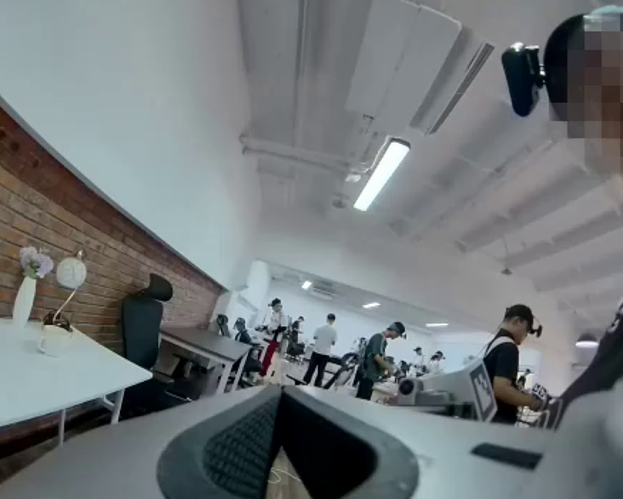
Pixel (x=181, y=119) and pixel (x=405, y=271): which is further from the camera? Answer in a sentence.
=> Ranking pixel (x=181, y=119) and pixel (x=405, y=271) by depth, the farther comes out as pixel (x=405, y=271).
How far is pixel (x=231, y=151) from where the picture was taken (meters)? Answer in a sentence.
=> Measured from the camera, pixel (x=231, y=151) is 2.00m away.
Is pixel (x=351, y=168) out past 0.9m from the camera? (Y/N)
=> Y
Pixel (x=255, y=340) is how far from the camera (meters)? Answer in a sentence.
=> The z-distance from the camera to pixel (x=255, y=340) is 3.38m.
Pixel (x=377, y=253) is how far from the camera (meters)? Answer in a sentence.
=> From where the picture was taken, pixel (x=377, y=253) is about 3.98m away.
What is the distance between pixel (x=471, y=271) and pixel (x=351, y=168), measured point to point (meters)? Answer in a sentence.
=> The distance separating pixel (x=471, y=271) and pixel (x=351, y=168) is roughly 3.73m.
